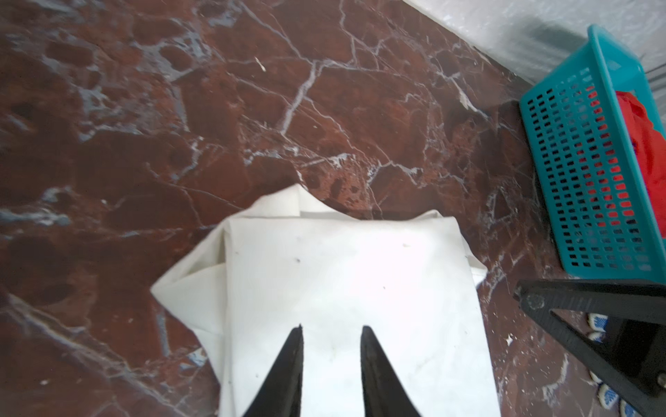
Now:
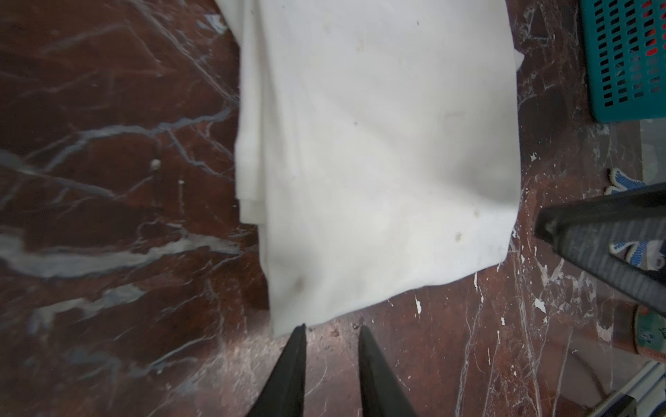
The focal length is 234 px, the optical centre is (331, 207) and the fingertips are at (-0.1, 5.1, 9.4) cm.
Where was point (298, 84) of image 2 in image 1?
out of view
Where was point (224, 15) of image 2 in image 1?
[205, 348]
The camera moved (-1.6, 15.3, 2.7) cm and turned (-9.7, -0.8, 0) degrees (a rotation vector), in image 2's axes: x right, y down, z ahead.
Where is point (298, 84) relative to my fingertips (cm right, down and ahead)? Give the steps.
Match in image 1: out of view, so can't triangulate
Depth ≈ 11.4 cm
Right of the camera ≈ -1.6 cm
Down from the camera ≈ -5.6 cm
From the fingertips = (right, down, depth) − fingertips = (-1.6, -5.6, 11.4) − (-0.1, 5.1, 9.4) = (-1.5, -10.7, 2.0) cm
Between the fingers? no
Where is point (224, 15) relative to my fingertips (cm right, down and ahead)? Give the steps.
Match in image 1: (205, 348)
Lens distortion: small
Corrected for the turn = (205, 348) rotated by (9.7, 0.8, 0) degrees = (219, 298)
Disparity in y = 298 − 15 = 283 px
Pixels from centre = 298 − 207 = 91 px
Depth = (focal length × move down − pixels from centre × move ahead) / disparity = (234 × 15.3 − 91 × 2.7) / 283 = (3580.2 − 245.7) / 283 = 3334.5 / 283 = 11.8 cm
Right of the camera ≈ -5.4 cm
Down from the camera ≈ -9.0 cm
From the fingertips = (right, down, depth) − fingertips = (-5.4, -9.0, 11.8) − (-0.1, 5.1, 9.4) = (-5.3, -14.1, 2.4) cm
Between the fingers? no
